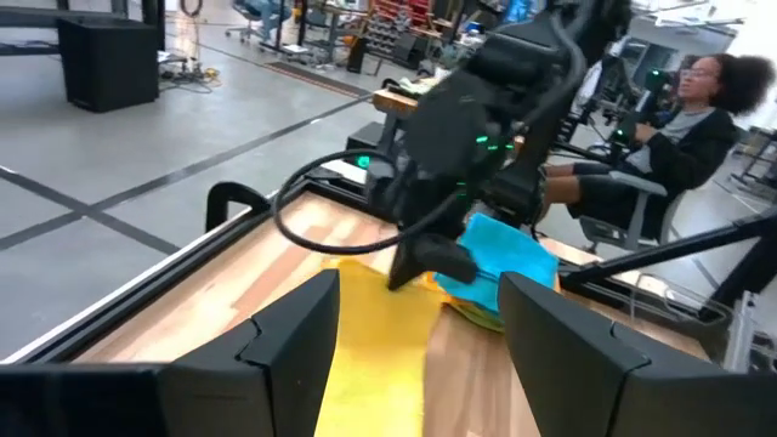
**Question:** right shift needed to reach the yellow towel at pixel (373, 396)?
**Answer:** no

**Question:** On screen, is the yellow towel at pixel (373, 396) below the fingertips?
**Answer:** yes

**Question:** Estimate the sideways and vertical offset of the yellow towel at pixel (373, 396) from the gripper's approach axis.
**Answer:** 2.8 cm to the left / 23.8 cm down

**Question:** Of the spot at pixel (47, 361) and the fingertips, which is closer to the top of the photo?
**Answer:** the fingertips

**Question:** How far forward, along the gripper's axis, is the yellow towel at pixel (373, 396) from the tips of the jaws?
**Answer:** 20.8 cm

